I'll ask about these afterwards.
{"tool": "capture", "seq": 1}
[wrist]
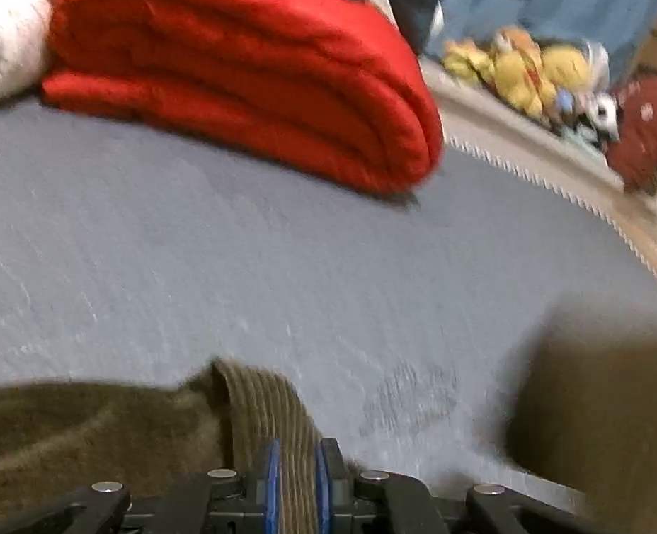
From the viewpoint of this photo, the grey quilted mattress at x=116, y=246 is 45.1 cm away.
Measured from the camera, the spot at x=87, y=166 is 54.9 cm away.
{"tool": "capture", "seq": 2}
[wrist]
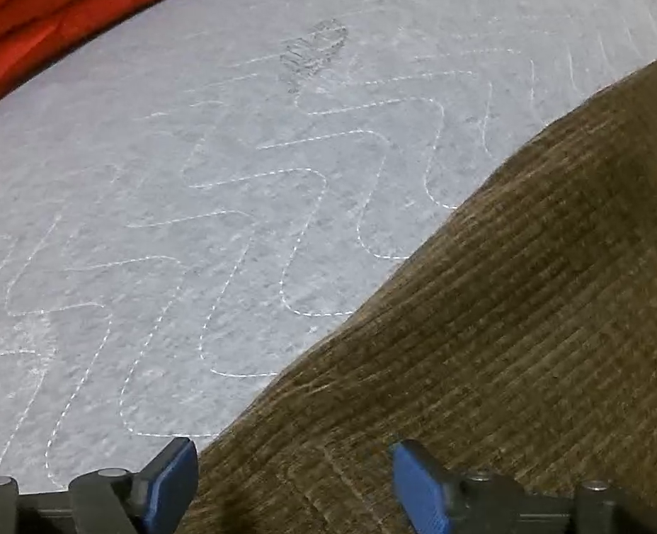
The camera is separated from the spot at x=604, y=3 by 45.1 cm.
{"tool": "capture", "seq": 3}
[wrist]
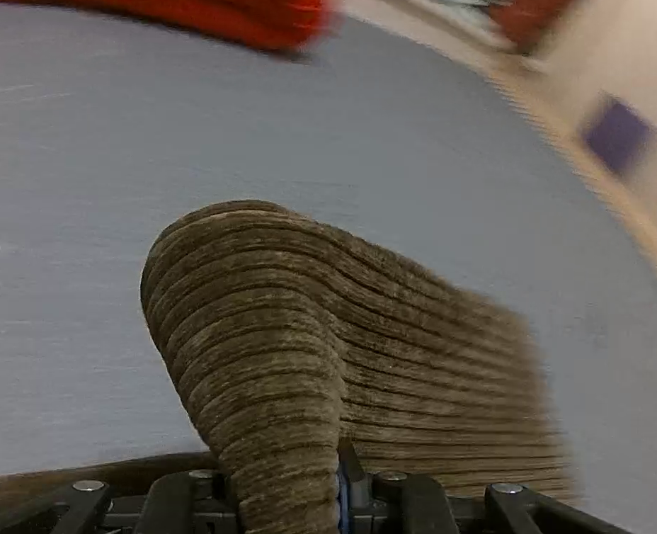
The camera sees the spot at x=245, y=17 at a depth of 76.8 cm.
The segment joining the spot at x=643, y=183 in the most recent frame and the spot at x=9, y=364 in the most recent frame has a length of 180.3 cm.
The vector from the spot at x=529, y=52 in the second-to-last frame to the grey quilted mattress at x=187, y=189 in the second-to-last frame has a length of 30.3 cm.
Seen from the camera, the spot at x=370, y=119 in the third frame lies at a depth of 80.6 cm.
